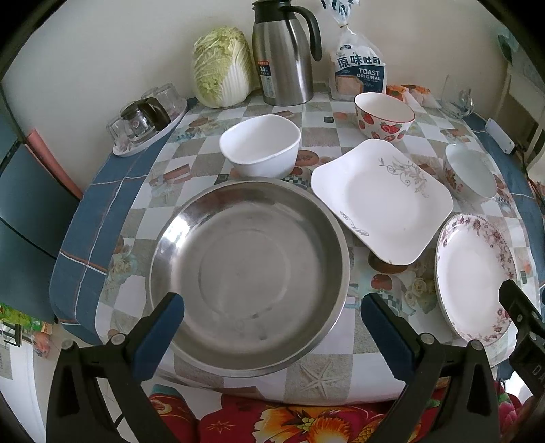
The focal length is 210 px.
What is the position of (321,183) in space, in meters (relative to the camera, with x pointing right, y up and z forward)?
(0.064, 0.064, 0.255)

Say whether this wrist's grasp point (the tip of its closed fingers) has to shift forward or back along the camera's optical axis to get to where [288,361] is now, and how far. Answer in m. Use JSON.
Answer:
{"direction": "forward", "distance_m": 0.031}

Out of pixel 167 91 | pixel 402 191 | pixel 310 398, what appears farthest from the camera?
pixel 167 91

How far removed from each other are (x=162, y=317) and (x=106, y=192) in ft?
1.639

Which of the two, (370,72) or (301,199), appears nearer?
(301,199)

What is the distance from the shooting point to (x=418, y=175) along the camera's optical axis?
24.7 centimetres

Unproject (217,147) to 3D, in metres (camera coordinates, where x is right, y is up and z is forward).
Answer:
(-0.106, 0.170, 0.375)

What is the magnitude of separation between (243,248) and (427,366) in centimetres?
23.3

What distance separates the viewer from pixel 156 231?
0.299 m

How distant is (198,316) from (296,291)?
4.72 inches

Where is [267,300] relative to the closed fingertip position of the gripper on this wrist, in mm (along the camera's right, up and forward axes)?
(-5, -39, 92)

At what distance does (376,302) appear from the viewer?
8.8 cm

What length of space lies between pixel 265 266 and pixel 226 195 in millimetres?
112

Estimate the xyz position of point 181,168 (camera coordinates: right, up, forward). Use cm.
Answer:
(-17.4, 12.6, 36.2)

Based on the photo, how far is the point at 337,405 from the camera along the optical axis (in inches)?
6.05

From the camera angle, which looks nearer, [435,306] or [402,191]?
[435,306]

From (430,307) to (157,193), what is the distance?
0.457 m

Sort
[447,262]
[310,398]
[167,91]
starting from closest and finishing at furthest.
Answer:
[310,398]
[447,262]
[167,91]

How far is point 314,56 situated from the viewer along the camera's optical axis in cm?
29.3

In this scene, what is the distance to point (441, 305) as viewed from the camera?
157 mm

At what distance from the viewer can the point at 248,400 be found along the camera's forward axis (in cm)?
16.7

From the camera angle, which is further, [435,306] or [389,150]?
[389,150]

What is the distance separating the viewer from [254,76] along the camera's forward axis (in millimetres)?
415

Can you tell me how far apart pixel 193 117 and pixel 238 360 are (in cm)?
54.5

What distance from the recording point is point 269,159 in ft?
0.810

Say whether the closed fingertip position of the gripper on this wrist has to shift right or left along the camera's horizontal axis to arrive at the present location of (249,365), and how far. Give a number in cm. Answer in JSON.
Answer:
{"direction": "left", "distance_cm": 2.1}

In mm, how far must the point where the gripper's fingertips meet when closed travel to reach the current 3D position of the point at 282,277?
105
